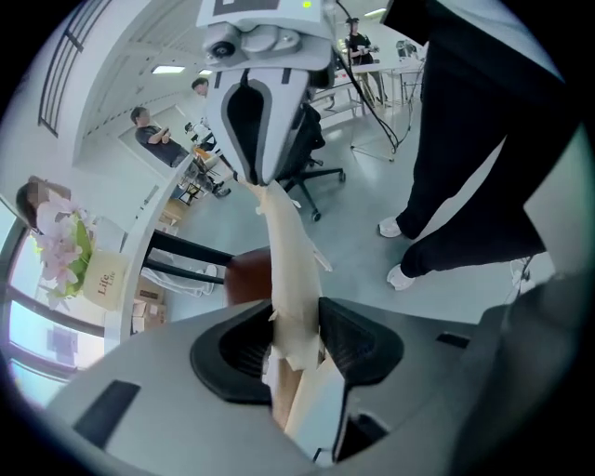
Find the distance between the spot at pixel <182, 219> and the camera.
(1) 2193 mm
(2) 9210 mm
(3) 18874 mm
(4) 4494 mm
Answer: (1) 2193 mm
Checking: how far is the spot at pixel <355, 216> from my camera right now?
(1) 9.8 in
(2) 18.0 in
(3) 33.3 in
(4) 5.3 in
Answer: (3) 33.3 in
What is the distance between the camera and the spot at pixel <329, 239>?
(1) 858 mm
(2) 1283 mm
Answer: (1) 858 mm
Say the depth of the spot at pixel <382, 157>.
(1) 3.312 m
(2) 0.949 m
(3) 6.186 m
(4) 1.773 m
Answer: (2) 0.949 m
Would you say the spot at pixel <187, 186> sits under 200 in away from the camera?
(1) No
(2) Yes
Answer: (2) Yes
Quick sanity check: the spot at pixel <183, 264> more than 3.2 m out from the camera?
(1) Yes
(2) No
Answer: (2) No
